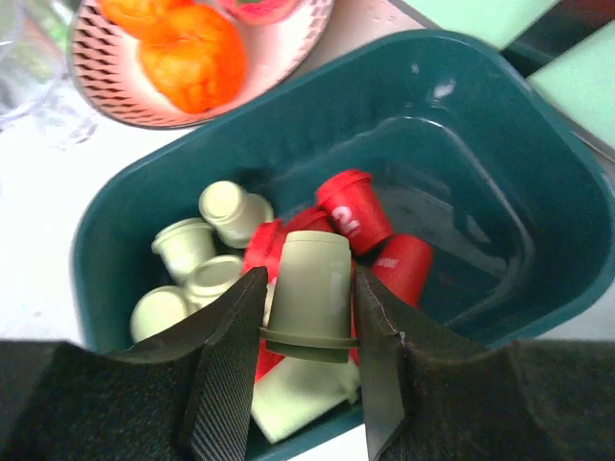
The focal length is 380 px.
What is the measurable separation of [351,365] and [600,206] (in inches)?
4.90

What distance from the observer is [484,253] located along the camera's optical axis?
0.707ft

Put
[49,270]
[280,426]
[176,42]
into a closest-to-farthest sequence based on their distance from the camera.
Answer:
[280,426] < [176,42] < [49,270]

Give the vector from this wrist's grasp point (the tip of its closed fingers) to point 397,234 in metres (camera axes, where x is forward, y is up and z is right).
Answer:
(0.078, 0.017, 0.058)

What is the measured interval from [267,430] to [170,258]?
11.5cm

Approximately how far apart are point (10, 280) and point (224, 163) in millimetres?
187

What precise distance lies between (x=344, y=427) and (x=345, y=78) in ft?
0.567

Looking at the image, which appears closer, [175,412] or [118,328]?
[175,412]

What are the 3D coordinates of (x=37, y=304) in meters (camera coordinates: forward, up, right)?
(0.259, -0.050, -0.189)

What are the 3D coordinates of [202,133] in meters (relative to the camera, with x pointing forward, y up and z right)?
(0.201, 0.053, -0.058)

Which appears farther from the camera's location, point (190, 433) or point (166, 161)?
point (166, 161)

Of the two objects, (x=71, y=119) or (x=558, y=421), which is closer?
(x=558, y=421)

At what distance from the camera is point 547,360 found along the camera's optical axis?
3.2 centimetres

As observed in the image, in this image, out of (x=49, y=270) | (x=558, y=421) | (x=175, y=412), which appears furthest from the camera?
(x=49, y=270)

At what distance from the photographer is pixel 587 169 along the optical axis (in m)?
0.161

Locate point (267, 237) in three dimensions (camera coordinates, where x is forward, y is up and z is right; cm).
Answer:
(17.8, -0.2, -2.0)

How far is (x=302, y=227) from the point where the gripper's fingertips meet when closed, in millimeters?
57

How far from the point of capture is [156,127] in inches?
9.49

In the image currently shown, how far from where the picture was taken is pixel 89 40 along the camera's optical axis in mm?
288

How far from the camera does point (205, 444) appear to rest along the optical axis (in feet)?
0.238

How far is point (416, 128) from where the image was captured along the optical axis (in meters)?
0.244

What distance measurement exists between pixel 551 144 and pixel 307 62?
173 mm

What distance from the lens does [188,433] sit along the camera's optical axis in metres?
0.064

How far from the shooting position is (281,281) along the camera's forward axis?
0.136 metres

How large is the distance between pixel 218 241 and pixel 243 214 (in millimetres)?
39

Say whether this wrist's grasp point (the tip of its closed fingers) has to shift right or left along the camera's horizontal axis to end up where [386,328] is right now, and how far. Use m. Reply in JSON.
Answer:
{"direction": "right", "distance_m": 0.023}

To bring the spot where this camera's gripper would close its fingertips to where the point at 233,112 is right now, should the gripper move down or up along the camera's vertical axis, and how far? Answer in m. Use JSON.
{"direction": "up", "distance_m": 0.082}
